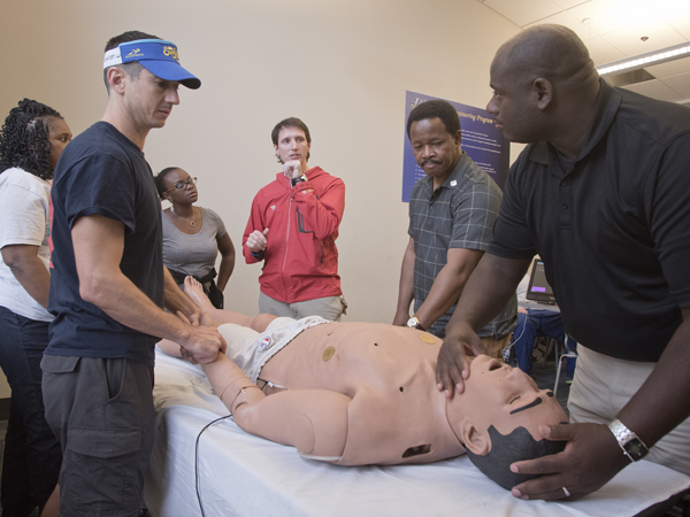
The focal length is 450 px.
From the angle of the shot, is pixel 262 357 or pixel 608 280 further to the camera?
pixel 262 357

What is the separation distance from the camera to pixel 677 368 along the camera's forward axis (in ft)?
2.89

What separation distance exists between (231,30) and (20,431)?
308 cm

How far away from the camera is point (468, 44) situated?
210 inches

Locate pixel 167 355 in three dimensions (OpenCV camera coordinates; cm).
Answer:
(-88, 48, 225)

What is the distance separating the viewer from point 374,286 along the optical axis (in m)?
4.67

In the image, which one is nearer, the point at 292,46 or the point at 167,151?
the point at 167,151

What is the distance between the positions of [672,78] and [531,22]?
2.87m

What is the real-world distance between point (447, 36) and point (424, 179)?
366 centimetres

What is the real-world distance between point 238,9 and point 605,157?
3368mm

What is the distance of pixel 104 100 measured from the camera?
311 cm

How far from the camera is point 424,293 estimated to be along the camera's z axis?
2.13 metres

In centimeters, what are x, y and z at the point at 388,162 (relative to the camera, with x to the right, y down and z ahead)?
(45, -100, 468)

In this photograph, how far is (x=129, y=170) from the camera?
126 cm

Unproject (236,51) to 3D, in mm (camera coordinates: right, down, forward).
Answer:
(-870, -1661, 3611)

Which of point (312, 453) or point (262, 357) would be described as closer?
point (312, 453)

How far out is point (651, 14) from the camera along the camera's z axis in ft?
17.1

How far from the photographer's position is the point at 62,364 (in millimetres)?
1262

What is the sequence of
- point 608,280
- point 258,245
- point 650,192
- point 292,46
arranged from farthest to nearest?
1. point 292,46
2. point 258,245
3. point 608,280
4. point 650,192

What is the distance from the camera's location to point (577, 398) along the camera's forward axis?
1.45m

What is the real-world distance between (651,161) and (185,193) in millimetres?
2571

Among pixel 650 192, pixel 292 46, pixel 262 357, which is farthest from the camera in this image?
pixel 292 46

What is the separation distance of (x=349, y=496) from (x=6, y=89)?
10.4 feet
